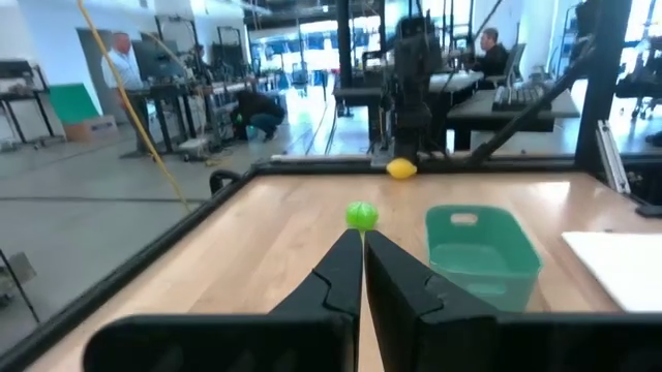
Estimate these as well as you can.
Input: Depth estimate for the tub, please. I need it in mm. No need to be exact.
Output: ~418 millimetres
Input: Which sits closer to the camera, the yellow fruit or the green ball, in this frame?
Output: The green ball
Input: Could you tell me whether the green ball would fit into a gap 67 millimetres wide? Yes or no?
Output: Yes
